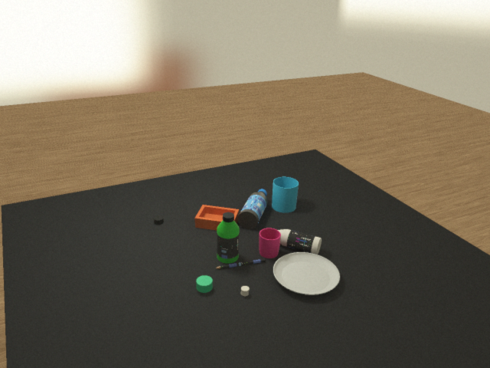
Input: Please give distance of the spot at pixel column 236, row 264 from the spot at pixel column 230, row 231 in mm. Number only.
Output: 93
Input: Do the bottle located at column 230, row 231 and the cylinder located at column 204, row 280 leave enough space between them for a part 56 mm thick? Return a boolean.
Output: true
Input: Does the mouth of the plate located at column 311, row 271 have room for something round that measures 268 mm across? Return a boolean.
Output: false
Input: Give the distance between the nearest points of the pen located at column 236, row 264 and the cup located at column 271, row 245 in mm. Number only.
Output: 13
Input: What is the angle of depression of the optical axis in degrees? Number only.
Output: 27
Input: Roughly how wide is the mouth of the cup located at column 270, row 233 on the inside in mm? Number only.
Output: 53
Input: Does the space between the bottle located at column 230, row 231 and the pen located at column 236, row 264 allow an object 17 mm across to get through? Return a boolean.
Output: false
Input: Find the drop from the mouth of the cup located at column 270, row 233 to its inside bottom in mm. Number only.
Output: 54
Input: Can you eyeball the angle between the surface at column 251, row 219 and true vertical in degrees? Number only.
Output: 1
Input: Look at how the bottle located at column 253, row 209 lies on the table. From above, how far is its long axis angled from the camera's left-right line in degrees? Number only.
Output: 74
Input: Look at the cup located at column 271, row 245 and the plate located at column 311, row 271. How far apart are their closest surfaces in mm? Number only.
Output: 25
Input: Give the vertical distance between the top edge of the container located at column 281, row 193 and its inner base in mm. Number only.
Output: 84
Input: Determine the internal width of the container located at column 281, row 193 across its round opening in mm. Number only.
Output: 77
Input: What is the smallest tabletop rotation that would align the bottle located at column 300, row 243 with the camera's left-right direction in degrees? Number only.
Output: 24
